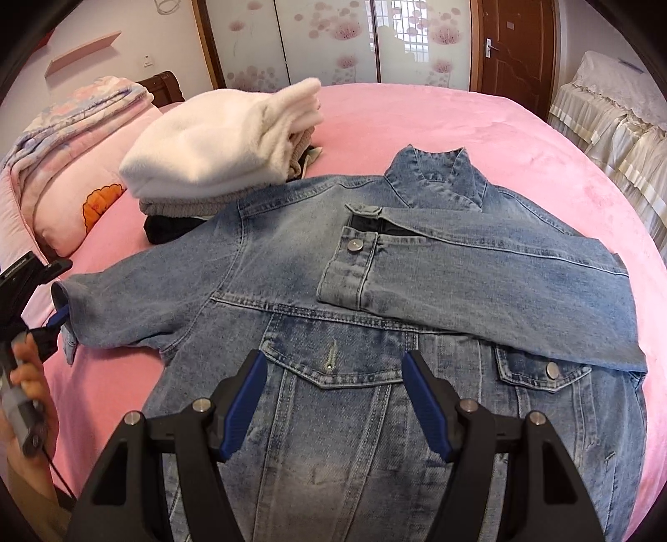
The distance from the camera to the bed at [479, 124] exceeds that to the spot at [267, 296] by 30 centimetres.
The spot at [362, 131] and the bed at [479, 124] sit about 37 centimetres from each other.
The distance from the camera to the spot at [415, 273] is 24 centimetres.
The camera sees the spot at [354, 319] at a depth of 21 centimetres.
The segment joining the spot at [494, 154] and the spot at [206, 84] has a length of 225 centimetres.
